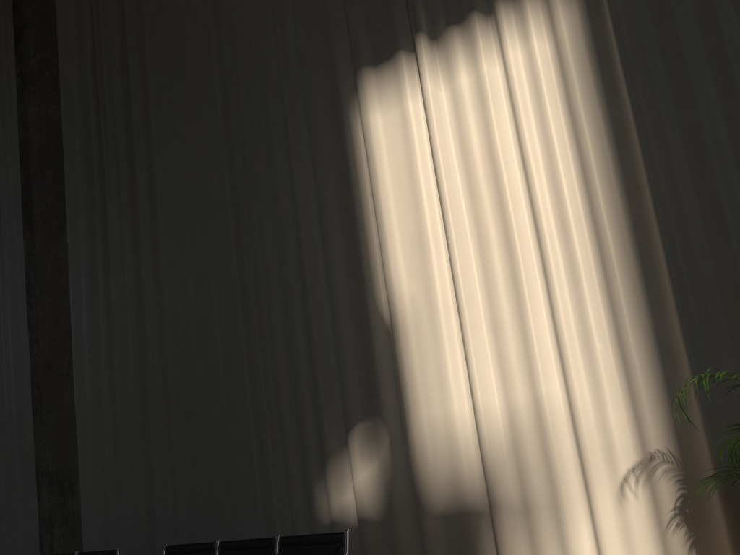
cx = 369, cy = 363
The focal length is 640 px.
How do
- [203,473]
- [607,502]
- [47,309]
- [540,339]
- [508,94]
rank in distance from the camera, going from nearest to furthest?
[607,502], [540,339], [508,94], [203,473], [47,309]

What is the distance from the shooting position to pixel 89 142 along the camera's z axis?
7383mm

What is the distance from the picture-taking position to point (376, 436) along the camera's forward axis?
16.3 feet

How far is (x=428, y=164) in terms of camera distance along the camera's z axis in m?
4.93

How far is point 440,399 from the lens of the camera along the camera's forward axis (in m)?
4.69

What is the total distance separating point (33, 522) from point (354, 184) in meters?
5.52

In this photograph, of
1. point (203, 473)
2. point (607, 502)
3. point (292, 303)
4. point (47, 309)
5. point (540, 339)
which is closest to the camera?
point (607, 502)

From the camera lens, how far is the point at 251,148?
5867 millimetres

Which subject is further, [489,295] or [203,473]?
[203,473]

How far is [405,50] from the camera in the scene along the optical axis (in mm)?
5074

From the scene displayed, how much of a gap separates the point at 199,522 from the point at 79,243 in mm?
3614

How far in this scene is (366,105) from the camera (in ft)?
17.0

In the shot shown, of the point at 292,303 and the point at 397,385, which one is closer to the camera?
the point at 397,385

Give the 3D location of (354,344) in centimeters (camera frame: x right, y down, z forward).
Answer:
(-13, -15, 513)

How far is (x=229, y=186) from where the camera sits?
5.96 m

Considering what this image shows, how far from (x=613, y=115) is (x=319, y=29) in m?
2.81

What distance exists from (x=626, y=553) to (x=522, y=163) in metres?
2.71

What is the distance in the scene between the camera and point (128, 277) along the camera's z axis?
6661mm

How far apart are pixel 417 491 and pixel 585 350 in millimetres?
1561

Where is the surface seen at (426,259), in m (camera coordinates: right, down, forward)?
(0.43, -0.79, 4.82)

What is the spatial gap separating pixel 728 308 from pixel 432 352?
1.95 metres

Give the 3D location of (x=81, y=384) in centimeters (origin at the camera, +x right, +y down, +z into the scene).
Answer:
(-321, 24, 706)

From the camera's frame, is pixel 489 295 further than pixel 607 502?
Yes
